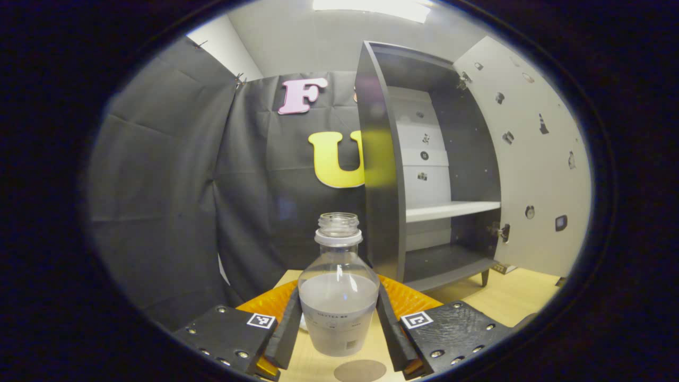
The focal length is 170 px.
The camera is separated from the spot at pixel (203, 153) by 0.618 m.
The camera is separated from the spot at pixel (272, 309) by 0.082 m.
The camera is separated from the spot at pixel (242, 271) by 0.694 m.
